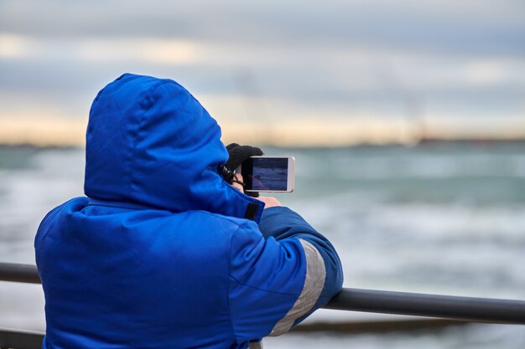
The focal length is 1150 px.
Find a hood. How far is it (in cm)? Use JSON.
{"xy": [158, 151], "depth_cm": 221.6}
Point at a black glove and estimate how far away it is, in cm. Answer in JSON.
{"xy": [238, 160], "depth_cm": 254.7}
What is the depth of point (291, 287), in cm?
230.0
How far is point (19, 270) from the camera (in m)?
3.099
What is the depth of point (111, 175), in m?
2.244
